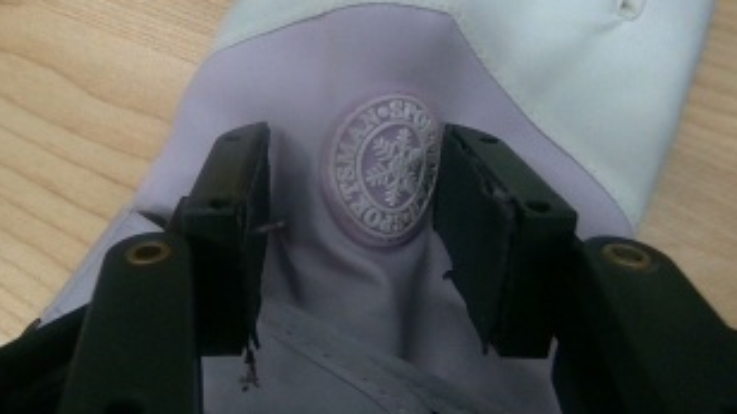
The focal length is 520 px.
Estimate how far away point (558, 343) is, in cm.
6.9
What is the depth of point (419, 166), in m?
0.096
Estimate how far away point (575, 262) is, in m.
0.067
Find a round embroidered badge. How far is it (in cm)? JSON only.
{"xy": [386, 139], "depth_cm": 9.6}
